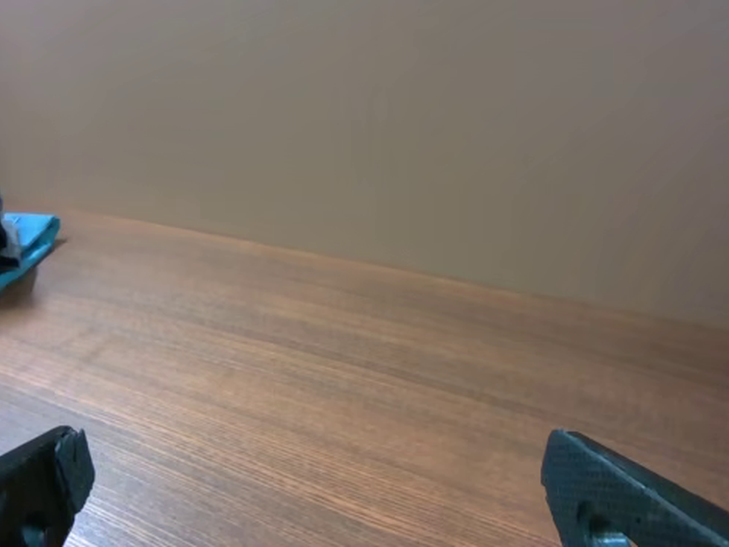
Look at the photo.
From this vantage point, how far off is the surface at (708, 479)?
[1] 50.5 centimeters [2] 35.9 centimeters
[2]
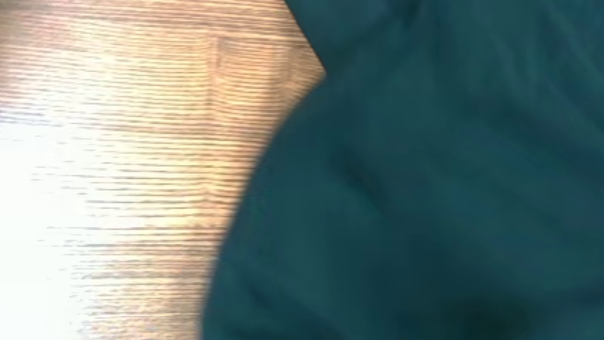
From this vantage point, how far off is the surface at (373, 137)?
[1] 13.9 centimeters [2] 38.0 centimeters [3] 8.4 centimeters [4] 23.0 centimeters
[4]
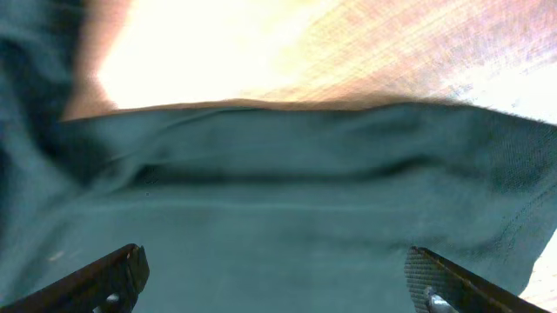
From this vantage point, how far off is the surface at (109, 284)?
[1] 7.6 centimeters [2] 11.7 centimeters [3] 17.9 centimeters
[1]
